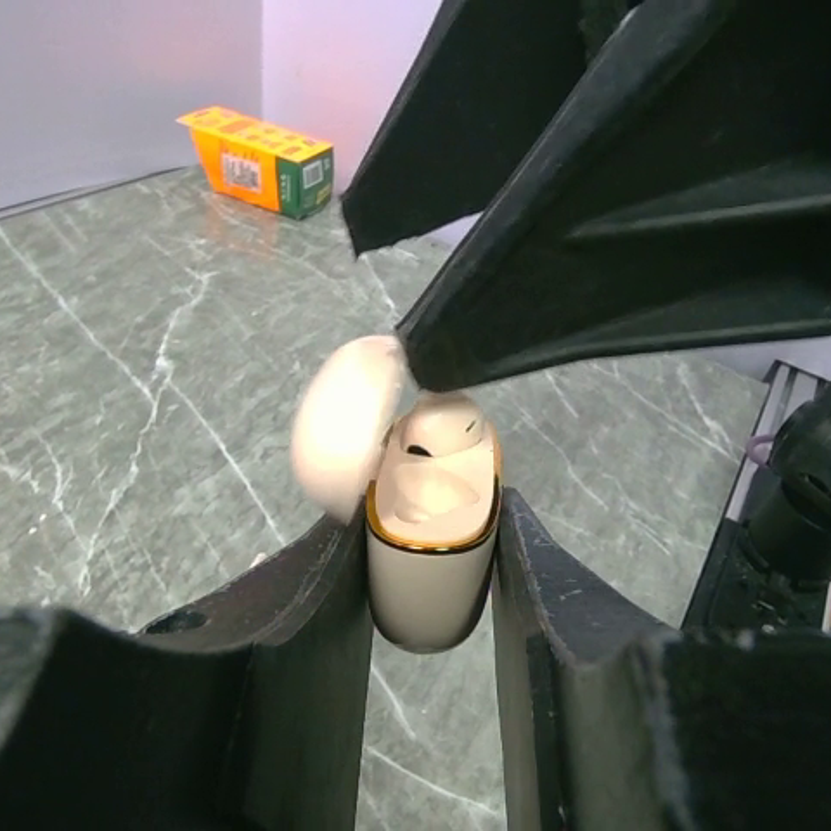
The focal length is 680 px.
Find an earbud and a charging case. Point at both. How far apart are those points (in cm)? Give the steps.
Earbud: at (444, 425), depth ≈ 12.5 cm
Charging case: at (431, 509), depth ≈ 11.0 cm
Offset across the image ≈ 1.4 cm
Depth offset = 12.5 − 11.0 = 1.5 cm
Total distance = √(offset across the image² + depth offset²) = √(1.4² + 1.5²) = 2.1 cm
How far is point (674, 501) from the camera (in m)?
0.526
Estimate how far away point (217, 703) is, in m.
0.052
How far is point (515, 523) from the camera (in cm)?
11.6
